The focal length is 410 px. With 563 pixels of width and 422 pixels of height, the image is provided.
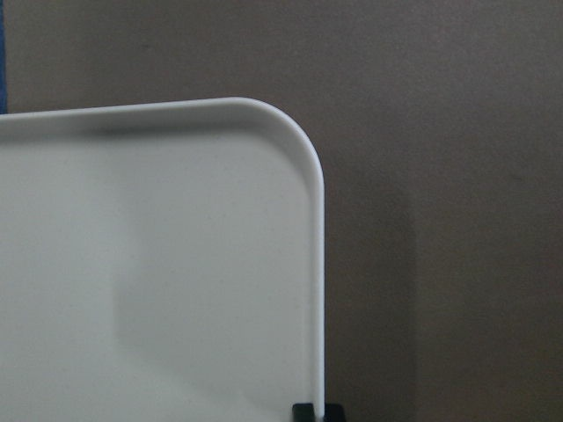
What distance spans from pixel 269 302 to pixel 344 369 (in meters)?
0.041

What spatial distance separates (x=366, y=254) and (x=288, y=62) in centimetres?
8.7

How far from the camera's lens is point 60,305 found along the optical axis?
0.184 meters

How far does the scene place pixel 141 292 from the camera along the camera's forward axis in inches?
6.98

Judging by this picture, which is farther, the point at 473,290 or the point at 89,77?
the point at 89,77

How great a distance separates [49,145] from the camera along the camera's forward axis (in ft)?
0.620

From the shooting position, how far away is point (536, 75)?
0.152 meters

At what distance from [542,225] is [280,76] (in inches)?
4.66

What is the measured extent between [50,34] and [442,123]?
0.185 meters

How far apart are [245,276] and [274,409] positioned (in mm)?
54

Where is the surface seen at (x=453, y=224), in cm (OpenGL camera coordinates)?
(6.7, -0.6, -15.9)

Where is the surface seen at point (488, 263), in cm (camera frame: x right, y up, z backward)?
(7.9, -2.1, -15.6)

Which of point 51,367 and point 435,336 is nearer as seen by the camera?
point 435,336

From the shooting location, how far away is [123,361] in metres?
0.177

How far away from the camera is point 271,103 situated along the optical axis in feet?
0.568

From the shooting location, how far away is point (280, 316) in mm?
166

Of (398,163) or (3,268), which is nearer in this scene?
(398,163)

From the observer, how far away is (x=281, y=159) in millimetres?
170

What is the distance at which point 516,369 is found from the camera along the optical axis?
0.505 feet

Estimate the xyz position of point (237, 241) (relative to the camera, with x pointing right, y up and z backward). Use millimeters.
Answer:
(-19, -13, -171)

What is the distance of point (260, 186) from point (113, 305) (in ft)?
0.275
